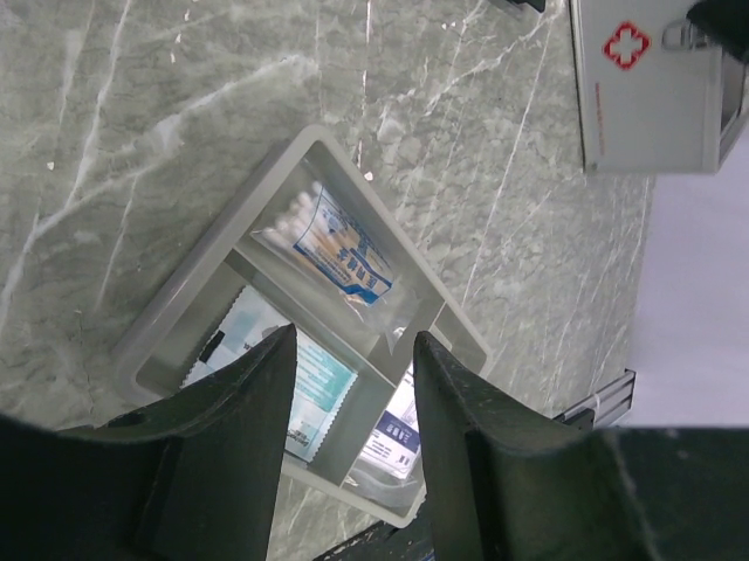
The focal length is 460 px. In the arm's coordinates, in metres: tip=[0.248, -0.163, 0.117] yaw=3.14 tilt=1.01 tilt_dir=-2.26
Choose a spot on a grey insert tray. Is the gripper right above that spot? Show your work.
Grey insert tray: pixel (180, 339)
Where the gripper would land: (209, 293)
Gap right in the image ≈ -0.015 m
Gap up in the image ≈ -0.020 m
Image right, in the arm's axes = (cos(yaw), sin(yaw)) = (cos(3.14), sin(3.14)) = (-1.000, 0.002)
Image up, in the arm's axes = (-sin(yaw), cos(yaw)) = (-0.002, -1.000)
Move = gap right × image right + gap up × image up = -0.015 × (-1.000, 0.002) + (-0.020) × (-0.002, -1.000) = (0.015, 0.020) m
Target = tip + move = (0.248, -0.163) + (0.015, 0.020) = (0.263, -0.143) m
Length of the move = √(0.015² + 0.020²) = 0.025 m
Lined up (within 0.02 m)? 0.025 ≥ 0.02, so no
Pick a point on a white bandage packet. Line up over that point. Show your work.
White bandage packet: pixel (325, 379)
Where the gripper would land: (209, 293)
Gap right in the image ≈ 0.067 m
Gap up in the image ≈ -0.060 m
Image right, in the arm's axes = (cos(yaw), sin(yaw)) = (cos(3.14), sin(3.14)) = (-1.000, 0.002)
Image up, in the arm's axes = (-sin(yaw), cos(yaw)) = (-0.002, -1.000)
Move = gap right × image right + gap up × image up = 0.067 × (-1.000, 0.002) + (-0.060) × (-0.002, -1.000) = (-0.067, 0.060) m
Target = tip + move = (0.248, -0.163) + (-0.067, 0.060) = (0.181, -0.103) m
Length of the move = √((-0.067)² + 0.060²) = 0.090 m
Lined up before the move (within 0.02 m)? 0.090 ≥ 0.02, so no
